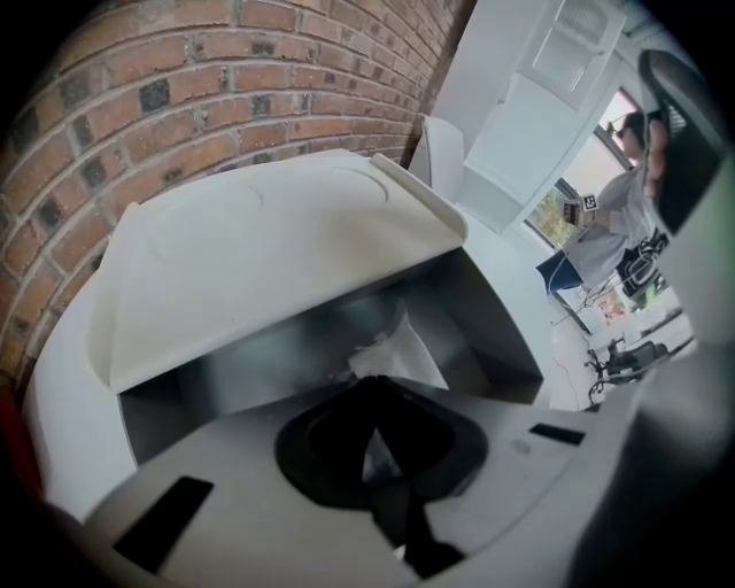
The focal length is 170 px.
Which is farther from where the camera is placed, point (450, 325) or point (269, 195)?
point (450, 325)

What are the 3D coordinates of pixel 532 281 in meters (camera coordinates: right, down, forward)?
(0.339, -0.025, 0.285)

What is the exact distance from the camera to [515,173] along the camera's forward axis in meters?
1.04

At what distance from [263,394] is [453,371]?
14.6cm

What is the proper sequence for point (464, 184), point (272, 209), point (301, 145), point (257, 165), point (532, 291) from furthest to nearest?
point (464, 184)
point (301, 145)
point (532, 291)
point (257, 165)
point (272, 209)

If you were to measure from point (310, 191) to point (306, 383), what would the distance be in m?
0.14

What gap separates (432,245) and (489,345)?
10.0cm

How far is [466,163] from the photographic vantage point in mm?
635

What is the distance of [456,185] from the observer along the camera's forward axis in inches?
24.51

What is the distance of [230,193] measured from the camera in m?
0.10

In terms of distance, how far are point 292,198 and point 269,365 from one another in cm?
11.8

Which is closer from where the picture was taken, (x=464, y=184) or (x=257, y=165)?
(x=257, y=165)

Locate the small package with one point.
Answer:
[402,349]

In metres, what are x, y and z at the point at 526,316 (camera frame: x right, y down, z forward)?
(0.251, 0.037, 0.223)

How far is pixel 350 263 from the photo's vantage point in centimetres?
9.0

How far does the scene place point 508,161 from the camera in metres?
1.01

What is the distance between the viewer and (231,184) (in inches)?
3.94

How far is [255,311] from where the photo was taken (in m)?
0.07
